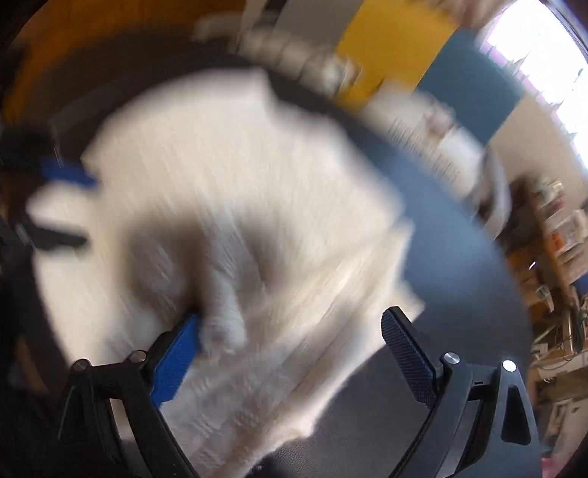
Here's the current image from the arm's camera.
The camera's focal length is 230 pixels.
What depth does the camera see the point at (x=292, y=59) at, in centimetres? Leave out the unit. 69.4
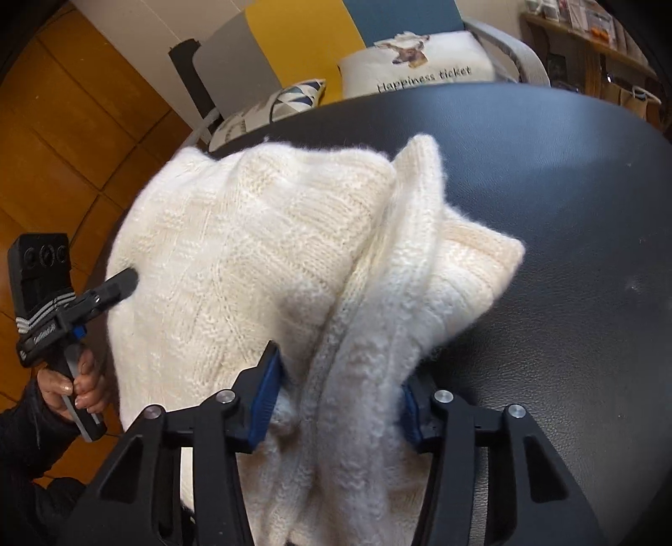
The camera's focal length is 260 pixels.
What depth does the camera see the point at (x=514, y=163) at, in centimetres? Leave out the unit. 20.6
